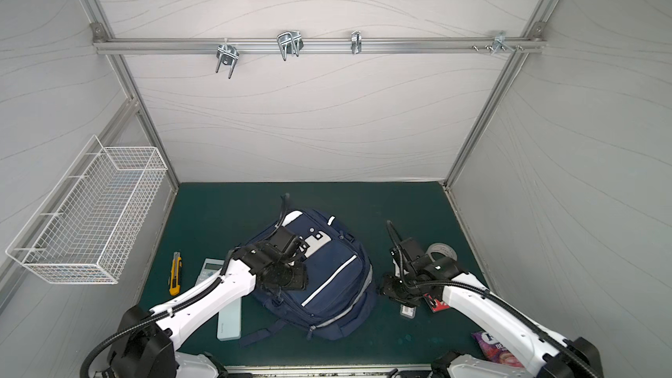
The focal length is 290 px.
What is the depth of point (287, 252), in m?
0.642
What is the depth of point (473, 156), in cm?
113.9
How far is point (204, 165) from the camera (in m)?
1.195
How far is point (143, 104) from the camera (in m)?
0.972
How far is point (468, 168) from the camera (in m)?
1.175
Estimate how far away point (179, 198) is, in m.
1.208
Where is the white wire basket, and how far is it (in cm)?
(115, 189), 78.0 cm
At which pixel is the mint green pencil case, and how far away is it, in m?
(229, 324), 0.839 m
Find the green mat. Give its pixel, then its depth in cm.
(192, 205), 120.2 cm
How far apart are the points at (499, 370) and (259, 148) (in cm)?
96.3
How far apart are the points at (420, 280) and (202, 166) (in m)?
0.956
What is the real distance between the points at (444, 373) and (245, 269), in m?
0.523
